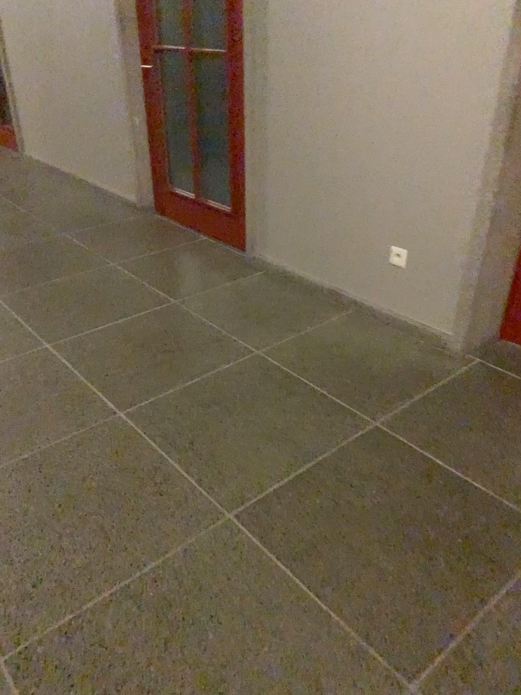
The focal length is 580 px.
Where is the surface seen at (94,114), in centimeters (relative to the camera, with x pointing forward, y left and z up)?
(436, 125, 171)

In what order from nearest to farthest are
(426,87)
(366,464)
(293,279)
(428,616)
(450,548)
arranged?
(428,616), (450,548), (366,464), (426,87), (293,279)

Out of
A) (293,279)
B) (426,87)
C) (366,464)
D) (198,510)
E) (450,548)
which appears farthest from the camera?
(293,279)

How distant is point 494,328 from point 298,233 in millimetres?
1116

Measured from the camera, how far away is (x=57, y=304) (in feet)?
9.93

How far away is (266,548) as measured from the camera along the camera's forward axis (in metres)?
1.65

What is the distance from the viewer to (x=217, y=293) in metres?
3.14

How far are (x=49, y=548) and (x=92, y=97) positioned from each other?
366 cm

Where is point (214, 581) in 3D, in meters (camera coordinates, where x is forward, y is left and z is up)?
(1.56, 0.12, -0.65)

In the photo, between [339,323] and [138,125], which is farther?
[138,125]

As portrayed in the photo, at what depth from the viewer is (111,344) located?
8.72ft

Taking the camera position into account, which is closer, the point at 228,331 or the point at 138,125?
the point at 228,331

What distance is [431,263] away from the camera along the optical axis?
8.28ft

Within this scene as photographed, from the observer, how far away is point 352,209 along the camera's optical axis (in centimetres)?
276

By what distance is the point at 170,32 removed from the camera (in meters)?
3.47

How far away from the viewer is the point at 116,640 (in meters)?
1.41

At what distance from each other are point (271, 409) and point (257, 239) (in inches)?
56.9

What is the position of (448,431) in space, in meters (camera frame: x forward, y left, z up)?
(2.11, -0.69, -0.34)

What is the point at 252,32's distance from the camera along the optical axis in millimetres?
2885

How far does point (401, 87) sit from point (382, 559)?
181cm

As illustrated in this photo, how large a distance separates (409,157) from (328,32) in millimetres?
679

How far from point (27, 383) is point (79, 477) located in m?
0.67
